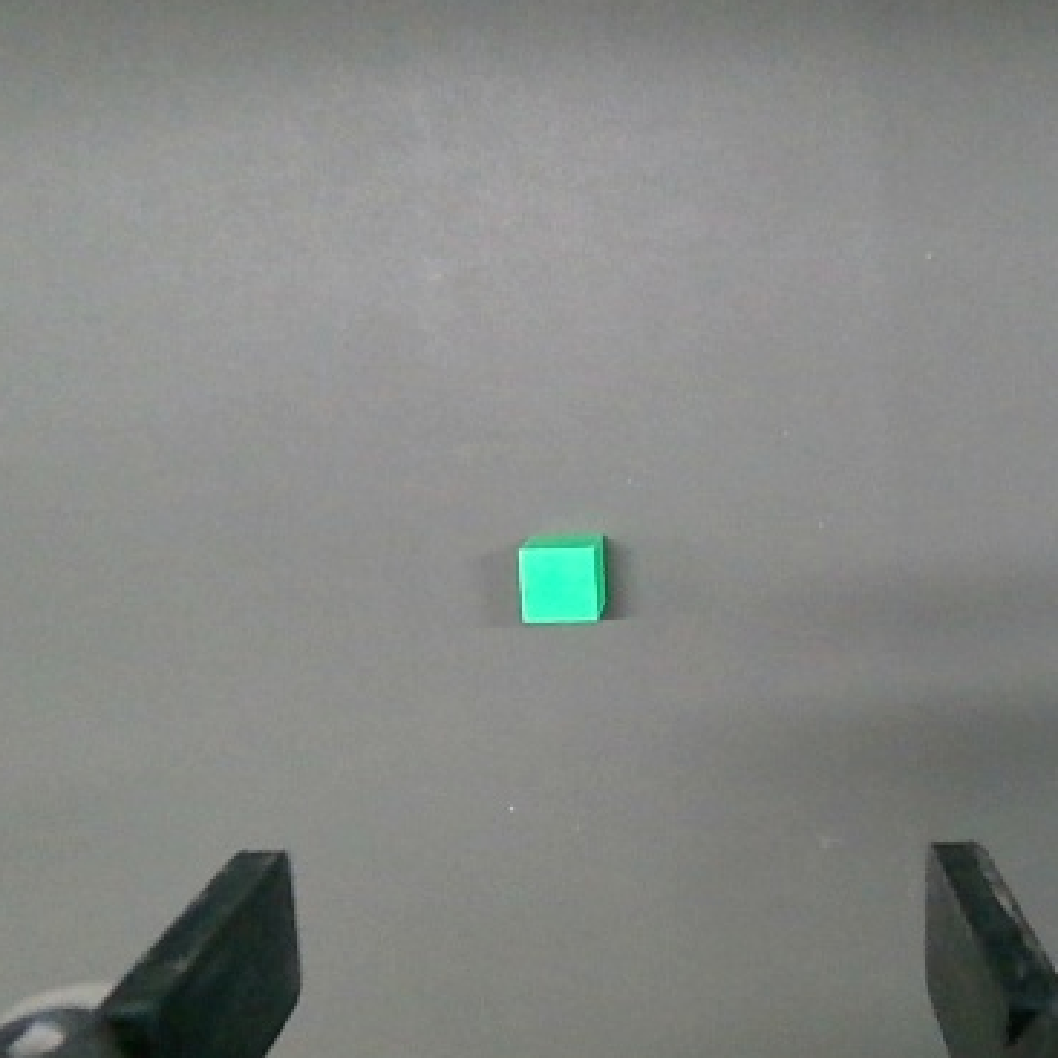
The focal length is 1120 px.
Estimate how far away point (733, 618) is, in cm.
54.9
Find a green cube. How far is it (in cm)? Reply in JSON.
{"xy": [557, 580], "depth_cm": 52.8}
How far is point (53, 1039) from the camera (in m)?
0.106
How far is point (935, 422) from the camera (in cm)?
53.3
